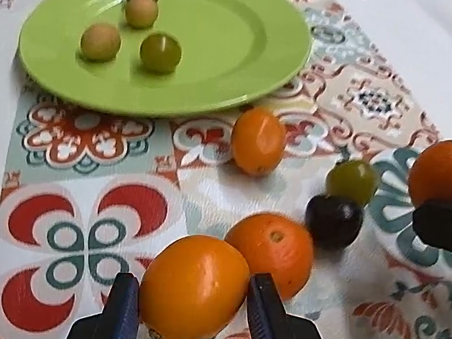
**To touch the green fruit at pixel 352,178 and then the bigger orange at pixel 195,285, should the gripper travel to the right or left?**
left

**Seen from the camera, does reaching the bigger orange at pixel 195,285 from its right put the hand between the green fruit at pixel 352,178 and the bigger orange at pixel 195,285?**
yes

